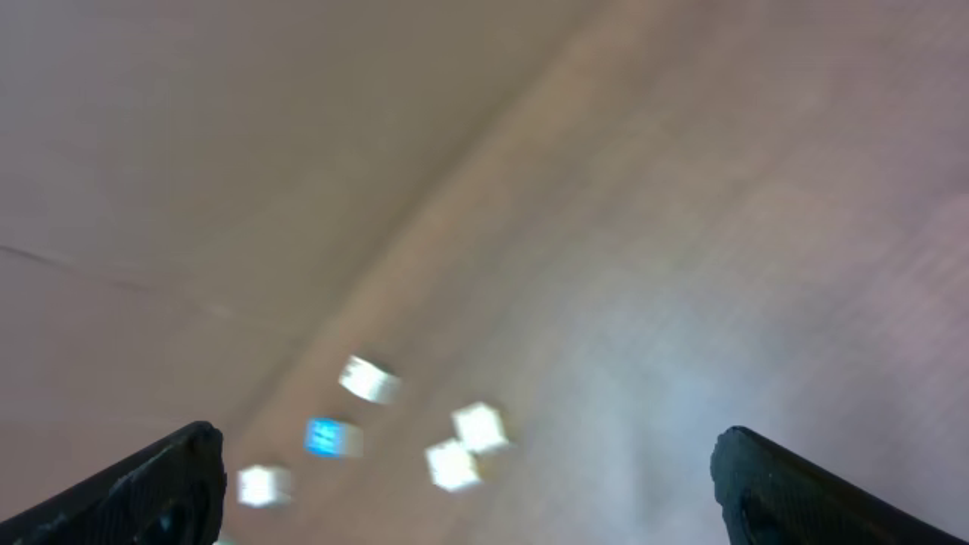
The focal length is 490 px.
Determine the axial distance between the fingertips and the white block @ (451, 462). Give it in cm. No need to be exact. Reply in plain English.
Measured along the approach axis, the fingertips are short of the white block @ (451, 462) by 23 centimeters.
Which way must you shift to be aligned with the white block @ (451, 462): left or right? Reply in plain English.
From the hand's current position, the white block @ (451, 462) is to the left.
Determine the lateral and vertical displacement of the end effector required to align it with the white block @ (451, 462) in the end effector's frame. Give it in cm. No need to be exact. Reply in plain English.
To line the gripper up with the white block @ (451, 462) in its own frame, it should move 2 centimeters to the left and 24 centimeters down.
